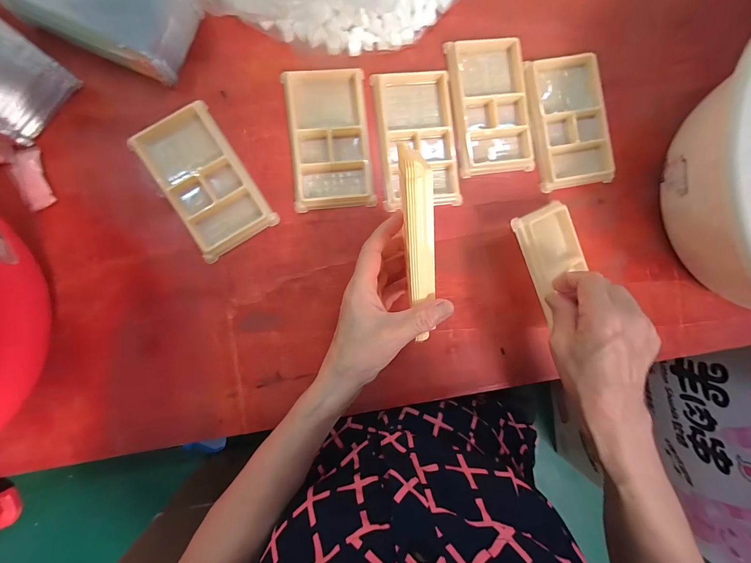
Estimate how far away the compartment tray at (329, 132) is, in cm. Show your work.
Edge pixels: (321, 70), (336, 207)
Actual size ≈ 13.7 cm
Size in the image = √((336 - 321)² + (207 - 70)²) = 138 px
Focal length ≈ 320 px
Distance from the camera = focal length · actual size / size in the image = 320 · 13.7 / 138 = 31.8 cm
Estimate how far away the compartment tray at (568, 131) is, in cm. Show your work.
Edge pixels: (557, 57), (578, 186)
Actual size ≈ 13.7 cm
Size in the image = √((578 - 557)² + (186 - 57)²) = 131 px
Distance from the camera = focal length · actual size / size in the image = 320 · 13.7 / 131 = 33.5 cm
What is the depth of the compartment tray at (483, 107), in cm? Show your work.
Edge pixels: (481, 40), (498, 173)
Actual size ≈ 13.9 cm
Size in the image = √((498 - 481)² + (173 - 40)²) = 134 px
Distance from the camera = focal length · actual size / size in the image = 320 · 13.9 / 134 = 33.2 cm
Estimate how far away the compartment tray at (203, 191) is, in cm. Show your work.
Edge pixels: (162, 118), (243, 242)
Actual size ≈ 14.1 cm
Size in the image = √((243 - 162)² + (242 - 118)²) = 148 px
Distance from the camera = focal length · actual size / size in the image = 320 · 14.1 / 148 = 30.5 cm
